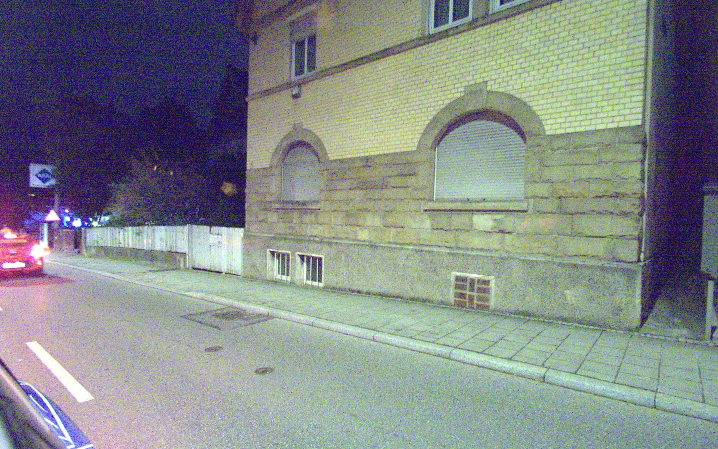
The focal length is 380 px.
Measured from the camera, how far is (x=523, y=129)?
6.14 meters

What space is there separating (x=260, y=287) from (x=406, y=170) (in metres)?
4.51

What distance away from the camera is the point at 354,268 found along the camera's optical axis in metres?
8.13

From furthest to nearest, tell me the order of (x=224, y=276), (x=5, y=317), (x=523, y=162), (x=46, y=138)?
(x=46, y=138), (x=224, y=276), (x=5, y=317), (x=523, y=162)

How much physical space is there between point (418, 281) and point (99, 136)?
99.3 ft

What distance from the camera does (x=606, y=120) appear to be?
17.0 ft

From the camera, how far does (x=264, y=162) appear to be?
33.9ft

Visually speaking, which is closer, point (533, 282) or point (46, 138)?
point (533, 282)

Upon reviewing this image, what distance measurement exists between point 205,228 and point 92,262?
903 cm

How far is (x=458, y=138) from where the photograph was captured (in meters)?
6.88

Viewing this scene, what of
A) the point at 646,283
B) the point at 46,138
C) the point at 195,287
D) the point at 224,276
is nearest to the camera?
the point at 646,283

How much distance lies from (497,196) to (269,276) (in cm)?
631

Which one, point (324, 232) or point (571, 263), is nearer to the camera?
point (571, 263)

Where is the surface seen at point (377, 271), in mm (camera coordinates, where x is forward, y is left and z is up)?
(7701, -374, -918)

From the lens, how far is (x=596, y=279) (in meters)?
5.23

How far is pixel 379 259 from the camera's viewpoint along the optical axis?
302 inches

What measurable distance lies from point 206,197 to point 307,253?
11456 millimetres

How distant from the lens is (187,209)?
18058mm

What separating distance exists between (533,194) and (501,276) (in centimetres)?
134

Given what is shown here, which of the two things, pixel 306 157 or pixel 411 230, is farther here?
pixel 306 157

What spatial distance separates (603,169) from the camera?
5.20 metres

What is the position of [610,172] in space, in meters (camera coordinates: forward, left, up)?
(5.18, -3.40, 0.68)

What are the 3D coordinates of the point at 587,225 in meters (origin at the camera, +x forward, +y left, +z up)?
(5.34, -3.18, -0.01)
